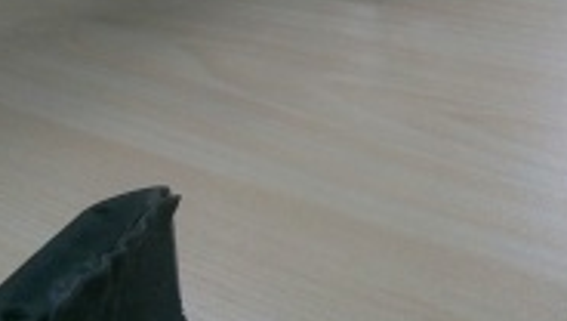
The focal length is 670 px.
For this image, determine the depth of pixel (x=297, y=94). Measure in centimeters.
26.3 cm from the camera.

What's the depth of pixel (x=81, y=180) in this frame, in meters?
Looks like 0.237 m.

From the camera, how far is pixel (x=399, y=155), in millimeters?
Estimated at 221 mm.

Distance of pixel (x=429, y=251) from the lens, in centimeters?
18.4 cm or so.

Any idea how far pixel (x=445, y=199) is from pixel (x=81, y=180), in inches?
My estimate is 4.8 in.

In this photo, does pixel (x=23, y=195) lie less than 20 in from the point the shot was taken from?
yep

